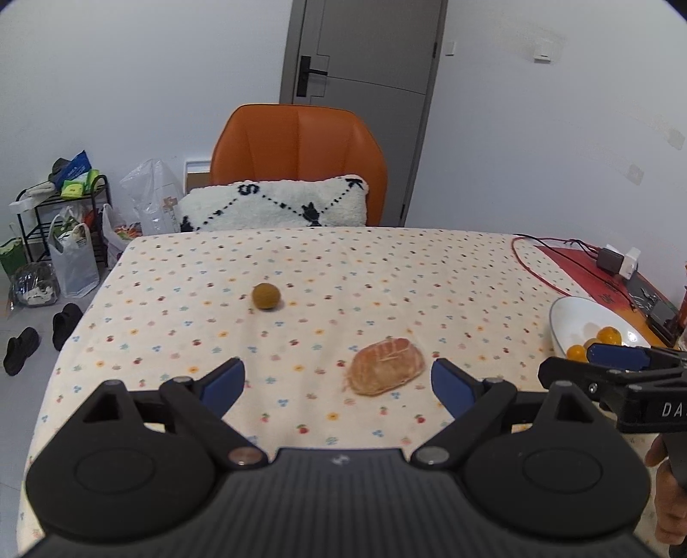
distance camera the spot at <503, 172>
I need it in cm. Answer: 119.7 centimetres.
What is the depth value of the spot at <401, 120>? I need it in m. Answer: 1.702 metres.
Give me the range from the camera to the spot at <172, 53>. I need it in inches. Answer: 45.2 inches.
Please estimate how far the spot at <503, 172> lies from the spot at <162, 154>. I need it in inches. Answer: 68.0 inches.
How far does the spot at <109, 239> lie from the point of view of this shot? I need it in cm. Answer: 136.2 centimetres.
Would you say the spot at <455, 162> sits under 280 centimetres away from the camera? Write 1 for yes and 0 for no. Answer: 1
